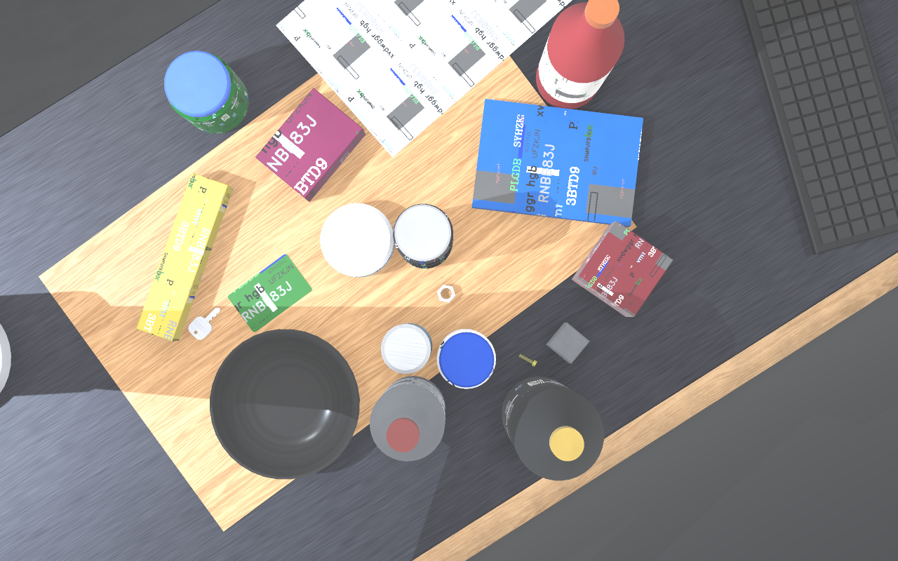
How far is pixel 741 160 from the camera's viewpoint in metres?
1.325

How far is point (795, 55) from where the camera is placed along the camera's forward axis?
4.304 feet

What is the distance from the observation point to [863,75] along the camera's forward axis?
1311 mm

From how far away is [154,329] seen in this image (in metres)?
1.281

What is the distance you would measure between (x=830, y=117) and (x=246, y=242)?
0.701 metres

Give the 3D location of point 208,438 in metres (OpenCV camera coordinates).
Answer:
(-0.282, 0.186, 1.312)

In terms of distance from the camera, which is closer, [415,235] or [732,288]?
[415,235]

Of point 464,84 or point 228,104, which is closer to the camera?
point 228,104

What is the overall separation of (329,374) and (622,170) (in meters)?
0.417

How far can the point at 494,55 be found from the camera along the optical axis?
52.22 inches

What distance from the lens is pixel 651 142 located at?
4.349 ft

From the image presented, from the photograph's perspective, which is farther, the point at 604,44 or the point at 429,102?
the point at 429,102

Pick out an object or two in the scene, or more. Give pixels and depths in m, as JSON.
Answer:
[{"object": "key", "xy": [203, 325], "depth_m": 1.313}]

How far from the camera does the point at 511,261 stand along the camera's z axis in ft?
4.327

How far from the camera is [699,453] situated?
180.3 centimetres

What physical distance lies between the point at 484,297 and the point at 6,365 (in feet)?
1.844

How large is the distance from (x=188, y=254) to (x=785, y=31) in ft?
2.439

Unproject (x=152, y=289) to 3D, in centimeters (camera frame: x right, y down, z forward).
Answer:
(-34.0, 1.0, 128.2)
